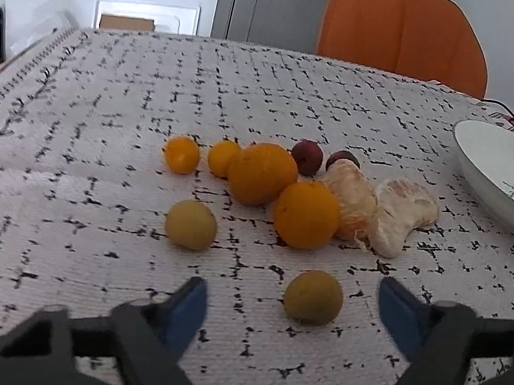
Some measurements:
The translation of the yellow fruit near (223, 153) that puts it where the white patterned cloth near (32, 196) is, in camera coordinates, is 11cm to the left, 3cm down and 6cm back.
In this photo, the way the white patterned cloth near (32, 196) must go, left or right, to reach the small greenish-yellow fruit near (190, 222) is right.
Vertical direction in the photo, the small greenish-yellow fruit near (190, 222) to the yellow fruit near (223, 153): up.
